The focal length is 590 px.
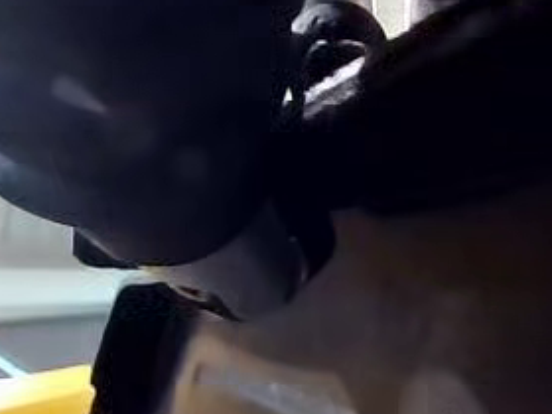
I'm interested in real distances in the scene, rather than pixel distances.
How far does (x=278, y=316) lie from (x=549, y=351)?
0.183 ft

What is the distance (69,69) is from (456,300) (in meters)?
0.07

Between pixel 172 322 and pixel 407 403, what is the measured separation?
73 mm

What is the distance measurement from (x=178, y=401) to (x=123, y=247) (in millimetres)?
87

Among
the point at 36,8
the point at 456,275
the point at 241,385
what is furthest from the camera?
the point at 241,385

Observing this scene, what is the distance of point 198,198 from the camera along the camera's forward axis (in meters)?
0.07

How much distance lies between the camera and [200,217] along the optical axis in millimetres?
67

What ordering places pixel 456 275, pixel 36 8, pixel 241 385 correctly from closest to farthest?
pixel 36 8, pixel 456 275, pixel 241 385

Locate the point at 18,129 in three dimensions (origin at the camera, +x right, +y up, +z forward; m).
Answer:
(-0.022, 0.007, 0.055)

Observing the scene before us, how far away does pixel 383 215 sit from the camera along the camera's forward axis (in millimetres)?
100

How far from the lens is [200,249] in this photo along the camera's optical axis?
0.07 m

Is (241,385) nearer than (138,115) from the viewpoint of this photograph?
No

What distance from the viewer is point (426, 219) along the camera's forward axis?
3.73 inches

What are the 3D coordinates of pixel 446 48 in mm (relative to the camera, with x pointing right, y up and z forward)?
(23, 22, 81)

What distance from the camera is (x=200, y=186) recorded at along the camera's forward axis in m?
0.06

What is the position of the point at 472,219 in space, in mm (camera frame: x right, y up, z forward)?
(30, -2, 89)

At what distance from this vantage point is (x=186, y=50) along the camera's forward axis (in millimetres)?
51

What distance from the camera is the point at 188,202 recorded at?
6.5cm

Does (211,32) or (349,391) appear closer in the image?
(211,32)

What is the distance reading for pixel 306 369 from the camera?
4.54 inches

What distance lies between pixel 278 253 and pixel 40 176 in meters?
0.03
